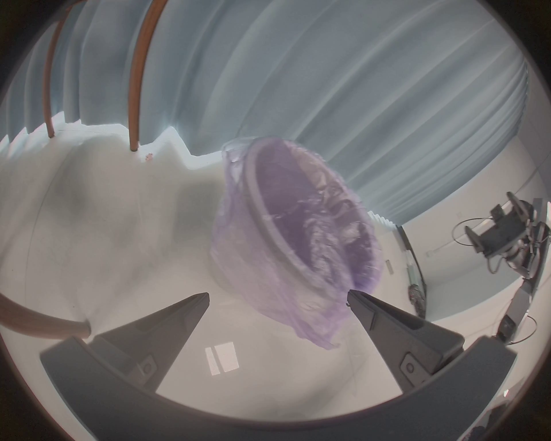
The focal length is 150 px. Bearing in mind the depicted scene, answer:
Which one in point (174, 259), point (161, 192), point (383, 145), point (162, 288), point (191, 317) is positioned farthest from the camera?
point (383, 145)

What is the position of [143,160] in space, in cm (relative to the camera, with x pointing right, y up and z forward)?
(-35.0, 15.8, 29.5)

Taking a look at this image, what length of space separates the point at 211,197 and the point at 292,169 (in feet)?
0.793

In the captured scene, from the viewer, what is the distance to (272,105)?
313 mm

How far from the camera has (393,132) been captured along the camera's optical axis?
409mm

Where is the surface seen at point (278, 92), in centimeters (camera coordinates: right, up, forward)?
(0.7, 30.8, 28.9)

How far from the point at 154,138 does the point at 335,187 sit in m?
0.473

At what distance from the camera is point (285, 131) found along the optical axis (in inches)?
13.39

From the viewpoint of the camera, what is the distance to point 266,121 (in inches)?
13.50

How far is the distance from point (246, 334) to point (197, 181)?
0.392 m

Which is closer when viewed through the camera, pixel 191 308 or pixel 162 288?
pixel 191 308

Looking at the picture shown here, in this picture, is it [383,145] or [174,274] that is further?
[383,145]

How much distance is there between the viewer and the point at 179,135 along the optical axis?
0.361 metres

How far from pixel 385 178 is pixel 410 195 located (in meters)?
0.587

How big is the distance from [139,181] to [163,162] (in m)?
0.089

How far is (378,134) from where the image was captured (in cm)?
44.3

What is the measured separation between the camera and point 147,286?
0.200m

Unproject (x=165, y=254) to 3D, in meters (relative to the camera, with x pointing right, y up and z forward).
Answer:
(-0.216, -0.067, 0.249)

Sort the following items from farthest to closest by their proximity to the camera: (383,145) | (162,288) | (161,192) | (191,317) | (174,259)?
(383,145) > (161,192) > (174,259) > (162,288) > (191,317)

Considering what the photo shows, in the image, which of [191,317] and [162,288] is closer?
[191,317]

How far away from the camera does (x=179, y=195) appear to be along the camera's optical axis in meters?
0.322

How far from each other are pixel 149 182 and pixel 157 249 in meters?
0.173

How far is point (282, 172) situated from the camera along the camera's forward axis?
0.236 m
